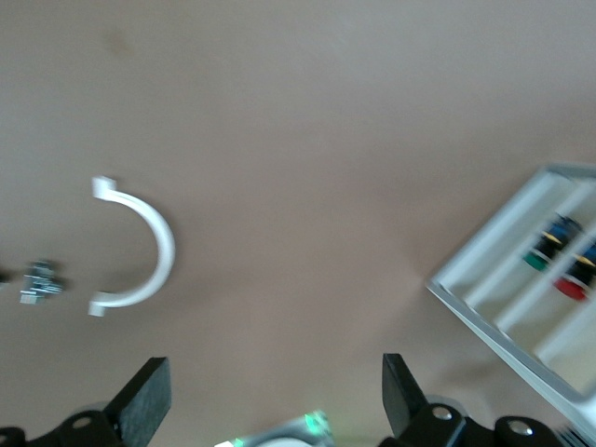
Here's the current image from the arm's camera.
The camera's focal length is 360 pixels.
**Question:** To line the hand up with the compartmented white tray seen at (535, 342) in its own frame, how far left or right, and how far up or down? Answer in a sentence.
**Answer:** Move the gripper 0.290 meters to the right and 0.098 meters down.

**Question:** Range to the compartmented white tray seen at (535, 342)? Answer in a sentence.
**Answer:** I'd estimate 0.429 meters.

